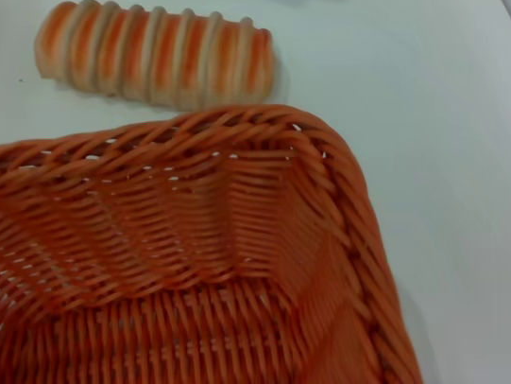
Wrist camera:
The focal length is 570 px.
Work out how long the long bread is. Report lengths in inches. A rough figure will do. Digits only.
5

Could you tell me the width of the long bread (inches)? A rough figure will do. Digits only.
2

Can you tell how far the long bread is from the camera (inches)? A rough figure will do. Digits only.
12

